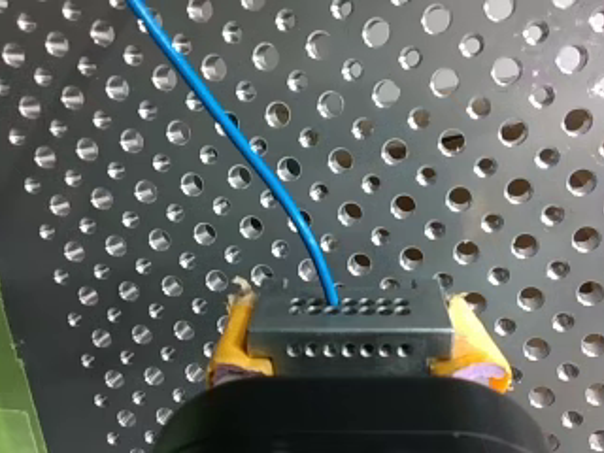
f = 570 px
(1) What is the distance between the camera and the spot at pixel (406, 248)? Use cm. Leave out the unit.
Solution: 21.0
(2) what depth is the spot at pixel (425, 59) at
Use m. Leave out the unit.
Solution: 0.190
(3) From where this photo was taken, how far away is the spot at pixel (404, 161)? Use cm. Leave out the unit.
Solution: 20.1
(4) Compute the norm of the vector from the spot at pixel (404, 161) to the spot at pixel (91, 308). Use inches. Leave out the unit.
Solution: 5.9
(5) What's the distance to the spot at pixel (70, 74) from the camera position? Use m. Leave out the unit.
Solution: 0.226
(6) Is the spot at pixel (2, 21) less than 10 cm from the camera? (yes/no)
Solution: no
